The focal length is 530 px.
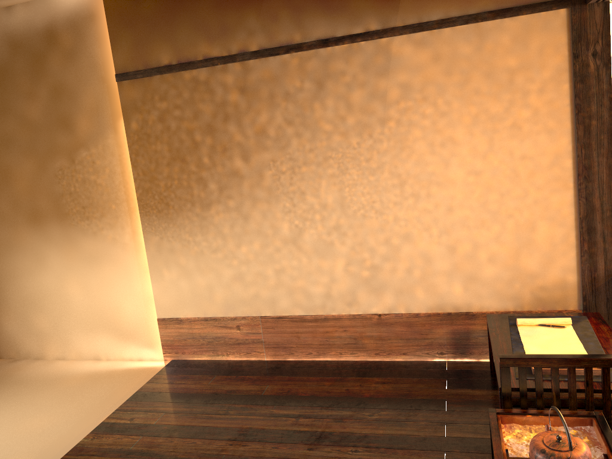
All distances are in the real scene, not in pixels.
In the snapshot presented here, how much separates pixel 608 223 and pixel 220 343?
2.57m

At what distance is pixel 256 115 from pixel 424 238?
1.31 m

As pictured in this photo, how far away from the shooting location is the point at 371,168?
325cm

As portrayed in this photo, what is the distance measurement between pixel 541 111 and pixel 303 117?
1.37 meters

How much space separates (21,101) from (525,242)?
3589mm

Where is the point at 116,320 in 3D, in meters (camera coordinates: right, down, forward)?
(-1.43, 0.80, 4.02)

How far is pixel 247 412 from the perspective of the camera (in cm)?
300

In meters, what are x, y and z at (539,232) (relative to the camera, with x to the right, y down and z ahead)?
(1.35, 0.10, 3.06)

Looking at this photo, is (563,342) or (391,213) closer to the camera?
(563,342)

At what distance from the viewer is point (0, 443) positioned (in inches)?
121

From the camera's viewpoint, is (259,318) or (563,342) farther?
(259,318)

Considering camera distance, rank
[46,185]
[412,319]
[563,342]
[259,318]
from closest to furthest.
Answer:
[563,342] → [412,319] → [259,318] → [46,185]

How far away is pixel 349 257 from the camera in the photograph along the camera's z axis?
11.1 feet

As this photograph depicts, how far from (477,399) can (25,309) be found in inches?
135

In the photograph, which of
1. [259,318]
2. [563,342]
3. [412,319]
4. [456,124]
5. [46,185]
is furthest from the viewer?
[46,185]

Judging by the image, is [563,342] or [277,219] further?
[277,219]

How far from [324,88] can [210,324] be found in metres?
1.81

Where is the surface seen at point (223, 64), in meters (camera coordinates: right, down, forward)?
(-0.52, -0.95, 3.37)

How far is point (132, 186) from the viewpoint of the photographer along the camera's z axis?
3.78 metres

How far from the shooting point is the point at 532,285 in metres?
3.13

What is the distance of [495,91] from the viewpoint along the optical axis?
2.99 meters

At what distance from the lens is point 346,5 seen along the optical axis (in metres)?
3.11

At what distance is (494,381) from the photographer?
3010 millimetres
